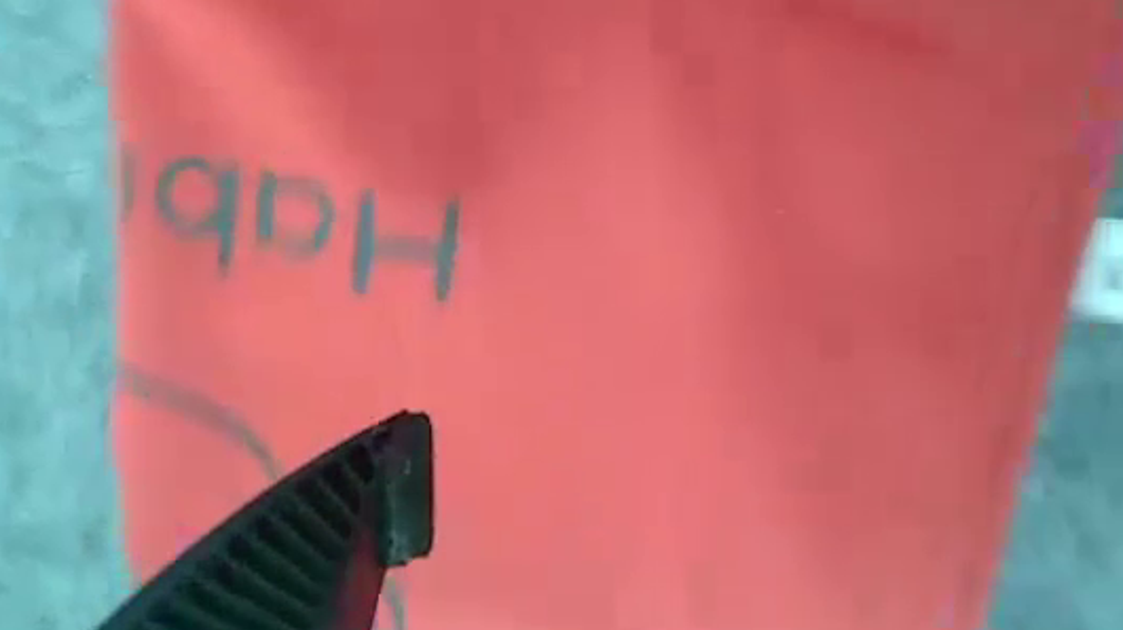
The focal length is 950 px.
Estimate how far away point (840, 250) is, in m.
0.16
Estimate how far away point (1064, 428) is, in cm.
16.7
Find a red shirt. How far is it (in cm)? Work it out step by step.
Location: (650, 100)
Opposite edges: (119, 260), (1079, 260)
Size in pixels = 1079 - 119 = 960 px
Actual size ≈ 16.8 cm
Distance from the camera = focal length · actual size / size in pixels = 950 · 16.8 / 960 = 16.6 cm
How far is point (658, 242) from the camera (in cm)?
16.5
